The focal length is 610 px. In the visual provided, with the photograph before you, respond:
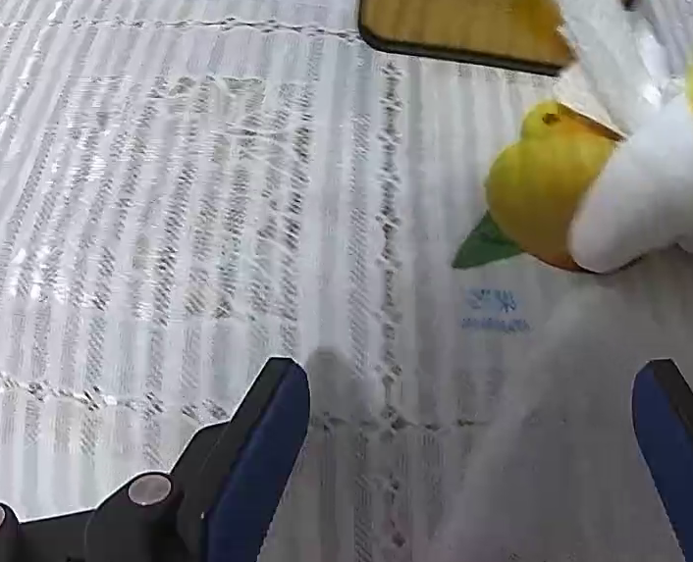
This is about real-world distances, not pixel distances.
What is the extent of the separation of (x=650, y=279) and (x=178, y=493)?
132 millimetres

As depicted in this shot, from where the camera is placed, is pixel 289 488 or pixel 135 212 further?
pixel 135 212

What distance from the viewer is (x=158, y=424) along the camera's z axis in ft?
0.436

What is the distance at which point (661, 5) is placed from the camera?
0.659ft

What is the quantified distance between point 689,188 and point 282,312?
104 mm

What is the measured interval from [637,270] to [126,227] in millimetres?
138

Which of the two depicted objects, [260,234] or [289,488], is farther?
[260,234]

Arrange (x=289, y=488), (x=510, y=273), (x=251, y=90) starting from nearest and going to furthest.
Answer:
(x=289, y=488)
(x=510, y=273)
(x=251, y=90)

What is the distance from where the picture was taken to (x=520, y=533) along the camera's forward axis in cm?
12.5

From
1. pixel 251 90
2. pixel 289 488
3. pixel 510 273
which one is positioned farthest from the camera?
pixel 251 90

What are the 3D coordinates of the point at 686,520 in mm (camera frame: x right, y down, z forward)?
(50, 39, 77)

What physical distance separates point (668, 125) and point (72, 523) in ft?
0.508

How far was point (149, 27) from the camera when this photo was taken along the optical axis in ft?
0.593

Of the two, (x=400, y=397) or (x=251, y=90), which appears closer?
(x=400, y=397)

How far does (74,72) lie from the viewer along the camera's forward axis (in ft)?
0.566

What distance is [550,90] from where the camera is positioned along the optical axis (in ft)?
0.586

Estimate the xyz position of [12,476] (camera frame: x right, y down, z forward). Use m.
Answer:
(-0.083, 0.048, 0.125)

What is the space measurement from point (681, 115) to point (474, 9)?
0.068 meters

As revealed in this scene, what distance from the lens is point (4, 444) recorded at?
0.420 ft

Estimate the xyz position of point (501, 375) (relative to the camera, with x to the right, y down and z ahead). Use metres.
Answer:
(0.036, 0.023, 0.140)

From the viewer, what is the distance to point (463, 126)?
0.170 metres

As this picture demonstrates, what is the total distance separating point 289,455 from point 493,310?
0.065 metres

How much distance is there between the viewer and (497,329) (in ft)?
0.473
